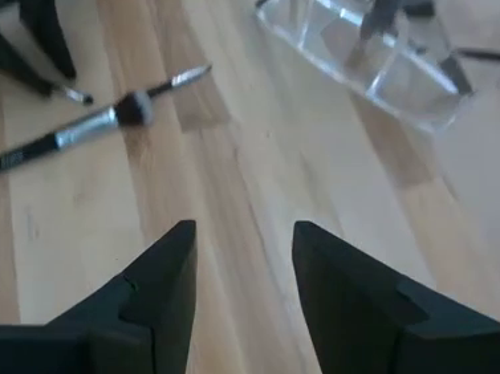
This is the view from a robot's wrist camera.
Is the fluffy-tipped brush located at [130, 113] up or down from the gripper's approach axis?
down
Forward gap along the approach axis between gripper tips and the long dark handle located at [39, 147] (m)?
0.203 meters
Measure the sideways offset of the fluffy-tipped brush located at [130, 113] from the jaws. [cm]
left 6.7 centimeters
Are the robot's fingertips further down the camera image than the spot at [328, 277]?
no
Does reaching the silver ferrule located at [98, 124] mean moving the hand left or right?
left
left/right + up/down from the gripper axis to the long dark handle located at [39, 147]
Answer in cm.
left 13.2 centimeters; down 4.6 centimeters
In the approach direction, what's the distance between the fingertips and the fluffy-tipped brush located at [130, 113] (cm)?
22.3 centimeters
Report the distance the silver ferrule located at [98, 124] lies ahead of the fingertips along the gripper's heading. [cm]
21.8 centimeters
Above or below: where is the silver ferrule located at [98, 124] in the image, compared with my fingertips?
above
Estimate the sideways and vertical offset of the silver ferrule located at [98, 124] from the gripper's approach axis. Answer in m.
left 0.090 meters; down 0.033 meters
